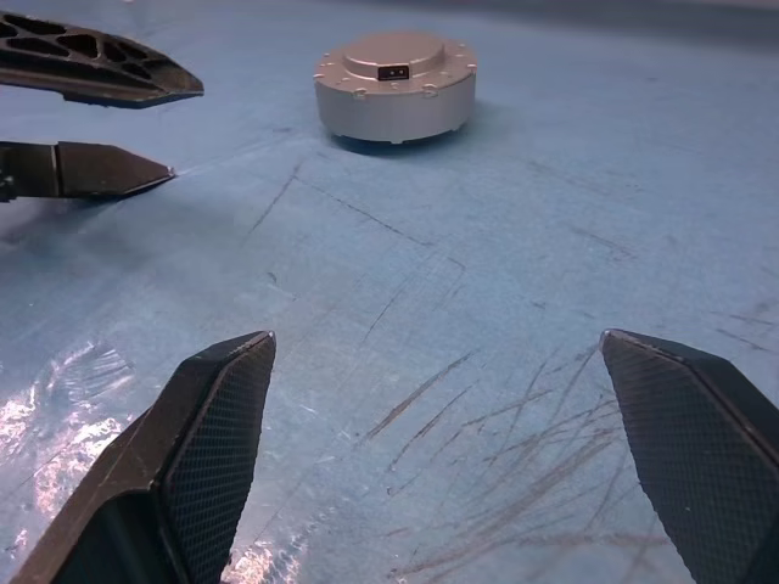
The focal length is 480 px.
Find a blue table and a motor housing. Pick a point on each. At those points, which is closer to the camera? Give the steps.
Blue table: pixel (586, 304), depth ≈ 18.0 cm
Motor housing: pixel (396, 88), depth ≈ 25.1 cm
Compare the depths: 18.0 < 25.1
Answer: blue table
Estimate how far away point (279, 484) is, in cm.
13.6
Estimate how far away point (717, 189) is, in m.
0.229
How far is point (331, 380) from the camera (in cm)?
16.2
